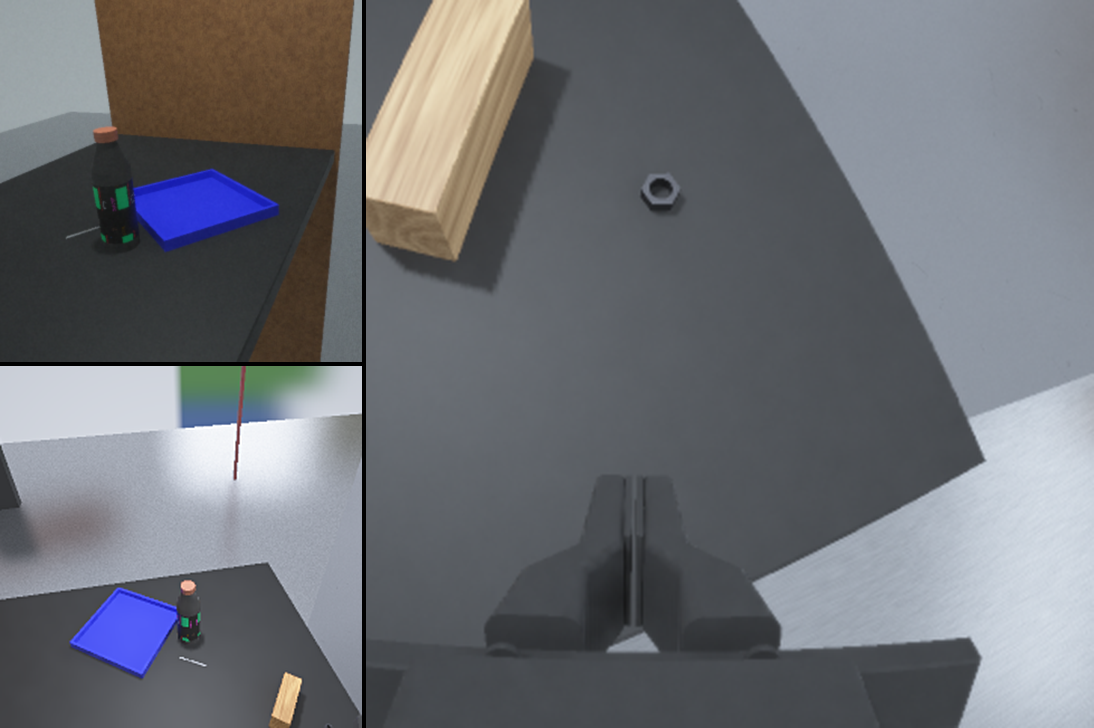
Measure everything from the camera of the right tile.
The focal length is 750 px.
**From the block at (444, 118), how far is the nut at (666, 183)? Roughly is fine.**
Approx. 0.09 m.

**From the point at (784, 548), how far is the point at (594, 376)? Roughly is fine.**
Approx. 0.09 m.

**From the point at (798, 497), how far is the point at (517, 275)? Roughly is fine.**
Approx. 0.13 m.

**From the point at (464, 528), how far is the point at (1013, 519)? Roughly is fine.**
Approx. 1.21 m.

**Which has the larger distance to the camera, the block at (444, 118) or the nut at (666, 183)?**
The nut.

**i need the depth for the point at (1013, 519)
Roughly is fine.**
Approx. 1.26 m.

